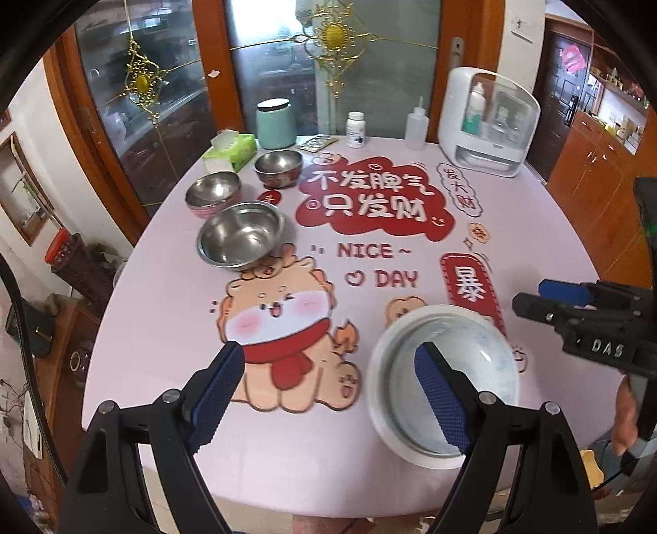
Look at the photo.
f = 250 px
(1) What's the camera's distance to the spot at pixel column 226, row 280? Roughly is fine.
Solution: approximately 40 centimeters
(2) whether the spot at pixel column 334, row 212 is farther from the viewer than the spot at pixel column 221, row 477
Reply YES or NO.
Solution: YES
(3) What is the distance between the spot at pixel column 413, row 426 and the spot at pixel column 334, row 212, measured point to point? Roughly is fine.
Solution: approximately 39 centimeters
